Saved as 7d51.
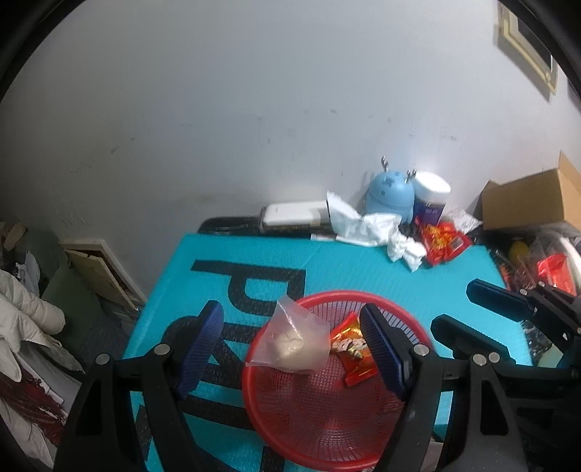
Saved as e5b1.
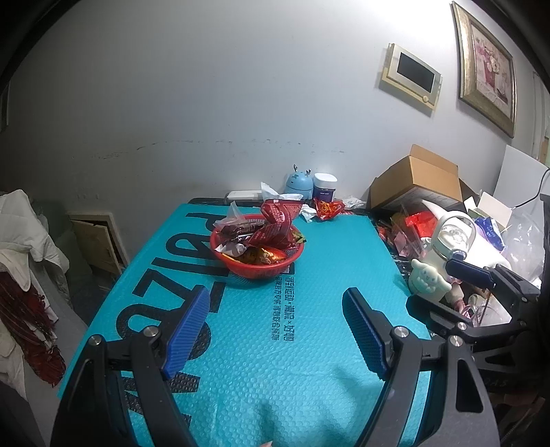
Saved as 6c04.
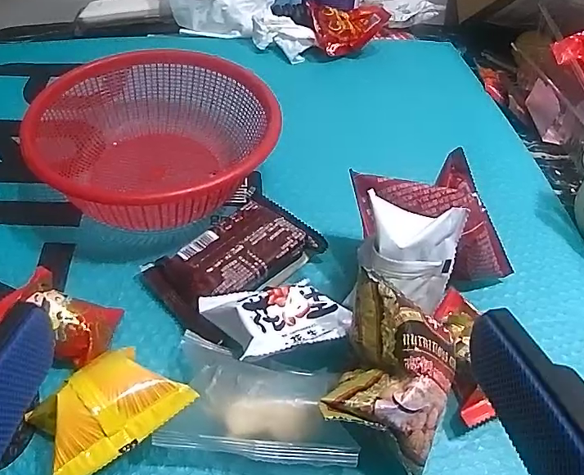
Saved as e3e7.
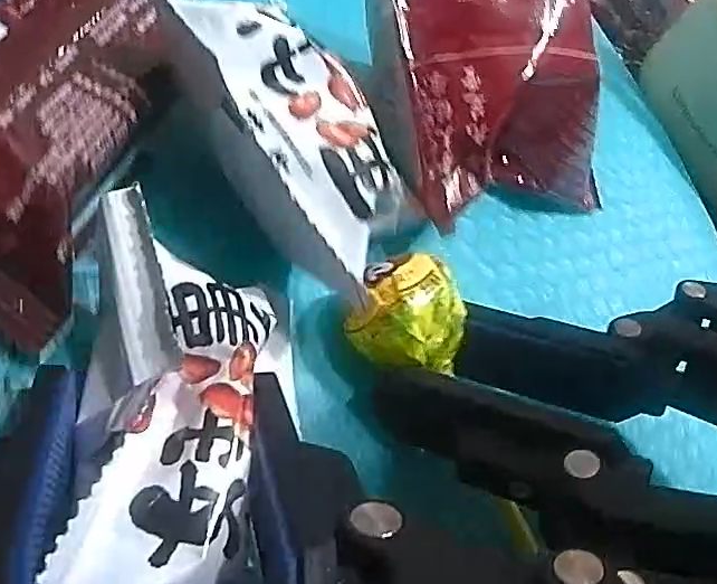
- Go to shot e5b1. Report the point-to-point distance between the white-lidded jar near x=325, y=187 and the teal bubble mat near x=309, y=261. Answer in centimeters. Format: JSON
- {"answer_cm": 27.5}
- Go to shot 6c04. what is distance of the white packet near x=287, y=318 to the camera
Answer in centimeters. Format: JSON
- {"answer_cm": 26.1}
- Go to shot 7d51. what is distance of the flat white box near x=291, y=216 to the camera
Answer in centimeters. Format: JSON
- {"answer_cm": 38.5}
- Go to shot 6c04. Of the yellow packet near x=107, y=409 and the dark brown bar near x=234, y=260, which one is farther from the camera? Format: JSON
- {"answer": "dark brown bar"}
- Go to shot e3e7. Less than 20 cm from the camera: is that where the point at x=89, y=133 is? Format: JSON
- {"answer": true}
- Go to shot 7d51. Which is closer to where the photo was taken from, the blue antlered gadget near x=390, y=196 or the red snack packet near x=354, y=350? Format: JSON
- {"answer": "red snack packet"}
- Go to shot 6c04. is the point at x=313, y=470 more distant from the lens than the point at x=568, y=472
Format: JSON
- {"answer": true}
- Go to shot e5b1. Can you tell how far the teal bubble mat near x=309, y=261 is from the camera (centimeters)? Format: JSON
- {"answer_cm": 44.3}
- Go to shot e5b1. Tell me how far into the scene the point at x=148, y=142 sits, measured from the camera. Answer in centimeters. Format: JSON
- {"answer_cm": 59.5}
